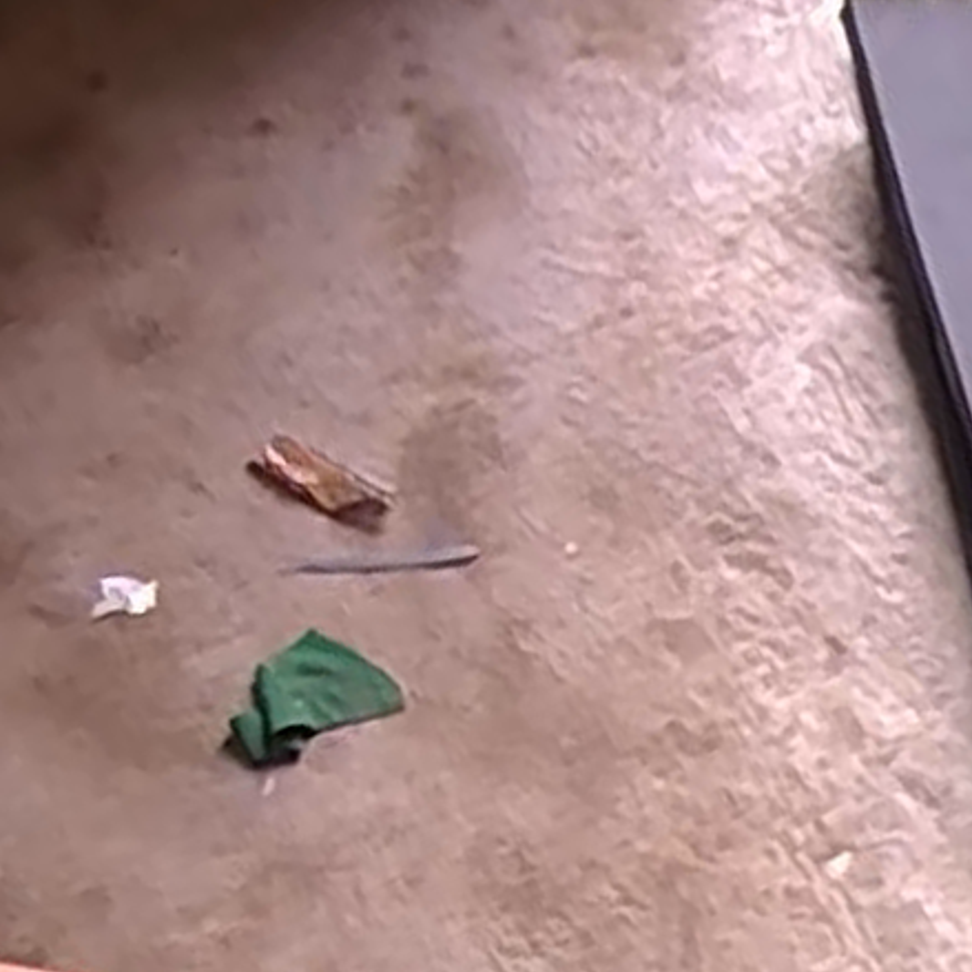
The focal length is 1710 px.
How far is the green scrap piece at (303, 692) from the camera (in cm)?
89.6
